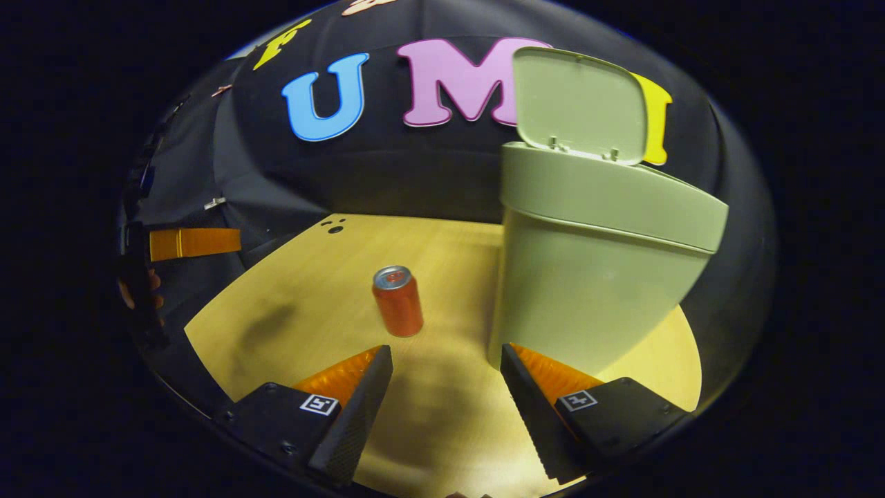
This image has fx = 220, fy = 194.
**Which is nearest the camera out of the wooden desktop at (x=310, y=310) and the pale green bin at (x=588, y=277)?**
the pale green bin

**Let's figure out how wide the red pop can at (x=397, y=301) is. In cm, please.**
6.0 centimeters

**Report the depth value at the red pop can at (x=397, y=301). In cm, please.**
28.5 centimeters

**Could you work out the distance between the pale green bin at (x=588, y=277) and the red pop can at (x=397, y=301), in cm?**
22.9 centimeters

